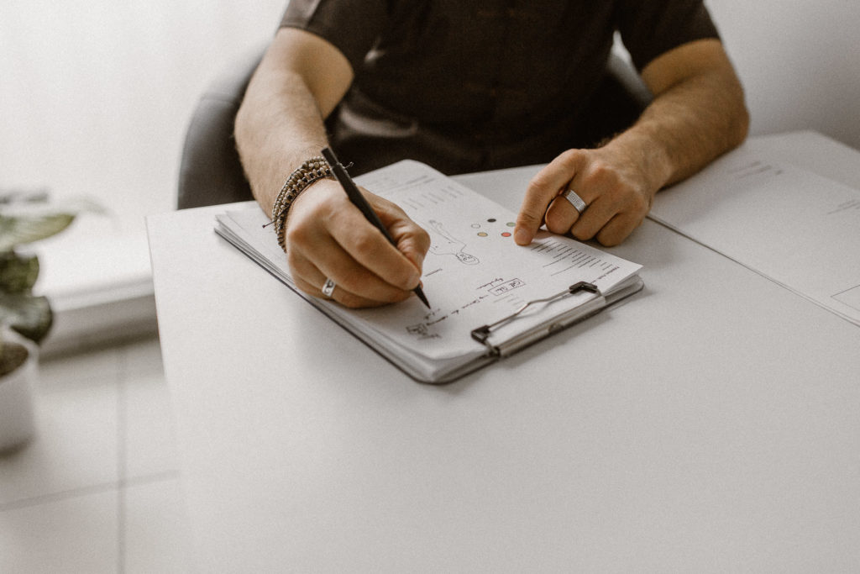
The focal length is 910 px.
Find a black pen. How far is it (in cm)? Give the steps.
Location: (362, 204)
Edge pixels: (324, 149), (429, 308)
Span in pixels = sqrt((429 - 324)**2 + (308 - 149)**2) = 191 px
Physical span ~ 13.5 cm
Distance from the camera = focal length * physical span / span in pixels = 910 * 13.5 / 191 = 64.3 cm
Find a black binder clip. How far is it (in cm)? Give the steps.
Location: (489, 328)
Edge pixels: (474, 339), (592, 283)
Span in pixels = sqrt((592 - 474)**2 + (339 - 283)**2) = 131 px
Physical span ~ 8.9 cm
Distance from the camera = focal length * physical span / span in pixels = 910 * 8.9 / 131 = 61.8 cm
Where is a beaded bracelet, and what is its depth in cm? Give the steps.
Location: (293, 192)
Edge pixels: (275, 234), (319, 155)
Span in pixels = sqrt((319 - 275)**2 + (234 - 155)**2) = 90 px
Physical span ~ 7.0 cm
Distance from the camera = focal length * physical span / span in pixels = 910 * 7.0 / 90 = 70.8 cm
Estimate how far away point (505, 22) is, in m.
1.017
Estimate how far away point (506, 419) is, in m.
0.582
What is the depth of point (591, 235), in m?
0.757
